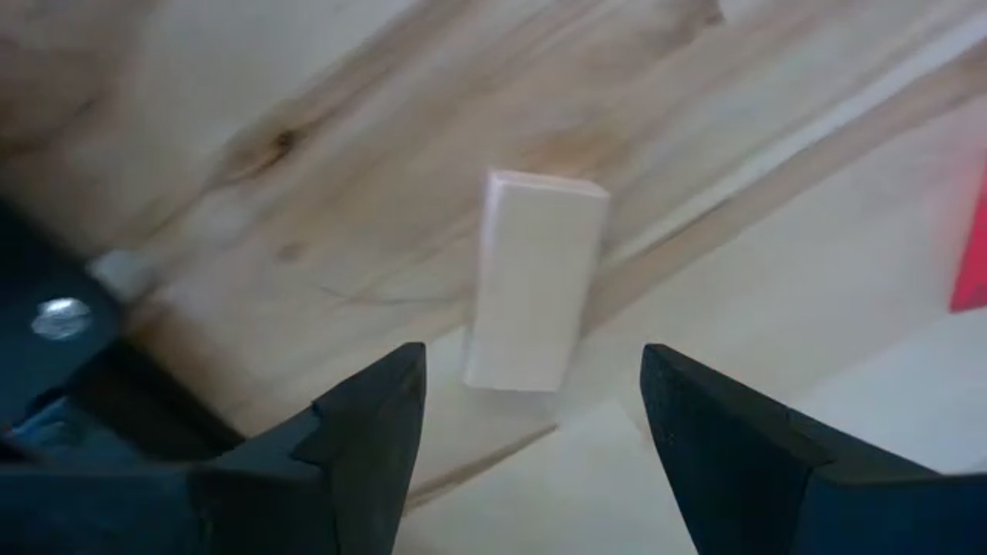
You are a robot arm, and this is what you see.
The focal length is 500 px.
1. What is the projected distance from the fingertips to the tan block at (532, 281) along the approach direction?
1.9 inches
